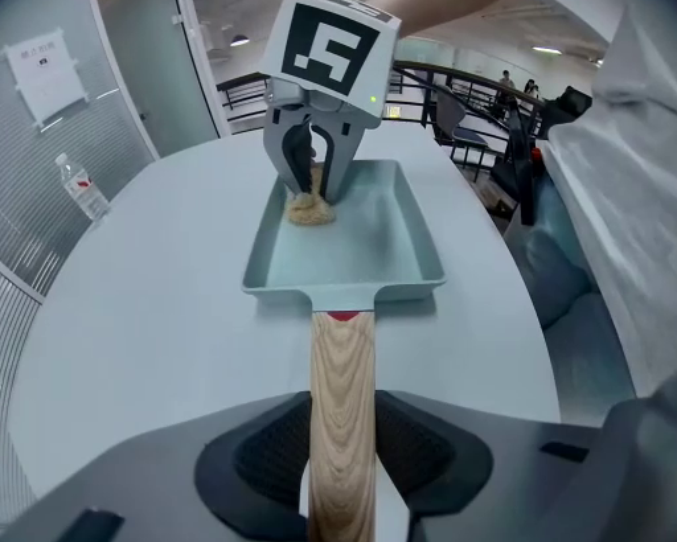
Along the viewing direction, how far away is the surface at (417, 134)? 38.0 centimeters.
Would you say the surface at (189, 284) sits under 24 centimeters away from the camera? Yes.
What's the as-the-crow-flies distance from the surface at (189, 284) to the surface at (347, 254)? 16.6 centimeters.
I need to know: is the surface at (307, 180) nearer the camera than the surface at (349, 425) is? No.
Is it more than 30 centimeters from the camera to the surface at (347, 254)? No.
Compare the depth of the surface at (303, 464) and the surface at (347, 111); which is closer to the camera? The surface at (303, 464).
